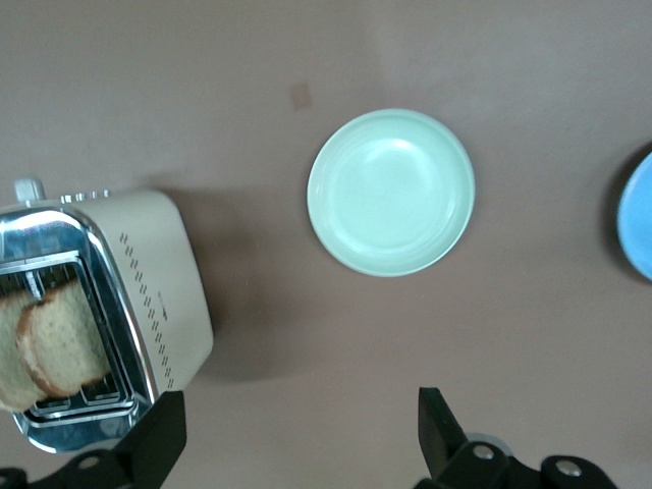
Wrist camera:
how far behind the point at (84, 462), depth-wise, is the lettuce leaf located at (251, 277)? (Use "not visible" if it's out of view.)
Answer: not visible
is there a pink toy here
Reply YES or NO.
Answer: NO
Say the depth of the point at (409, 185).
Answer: ~487 millimetres
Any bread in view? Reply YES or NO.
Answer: YES
